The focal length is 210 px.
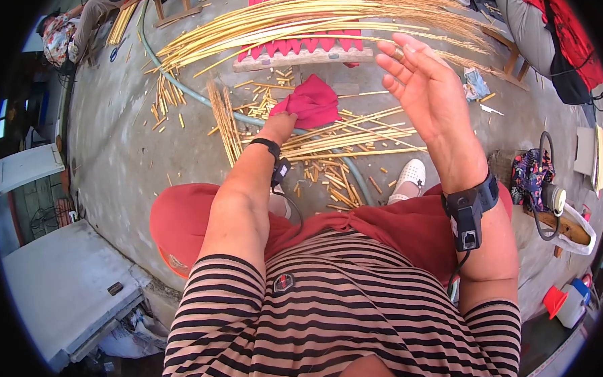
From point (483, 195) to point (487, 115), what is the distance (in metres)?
0.702

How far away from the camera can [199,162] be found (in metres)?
0.744

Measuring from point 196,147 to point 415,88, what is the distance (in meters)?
0.771

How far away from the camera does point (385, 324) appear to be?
0.511 ft

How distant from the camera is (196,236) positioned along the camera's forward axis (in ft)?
0.983

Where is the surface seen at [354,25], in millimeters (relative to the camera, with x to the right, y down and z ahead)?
(101, -319, 301)

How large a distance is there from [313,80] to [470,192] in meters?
0.558

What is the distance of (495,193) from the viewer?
5.91 inches

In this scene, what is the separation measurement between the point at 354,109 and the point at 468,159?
0.512 metres

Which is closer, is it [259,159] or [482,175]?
[482,175]

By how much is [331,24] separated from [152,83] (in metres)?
0.889

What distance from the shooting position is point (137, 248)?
983mm

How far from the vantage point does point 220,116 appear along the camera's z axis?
655 mm

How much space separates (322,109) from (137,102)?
945 millimetres

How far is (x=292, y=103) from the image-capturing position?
60.7cm

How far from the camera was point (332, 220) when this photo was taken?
37.5 centimetres

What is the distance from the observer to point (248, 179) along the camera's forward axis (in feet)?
1.029

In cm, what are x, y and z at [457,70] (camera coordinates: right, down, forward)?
(56.7, -43.3, 50.2)

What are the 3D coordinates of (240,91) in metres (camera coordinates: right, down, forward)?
(-0.219, -0.343, 0.657)
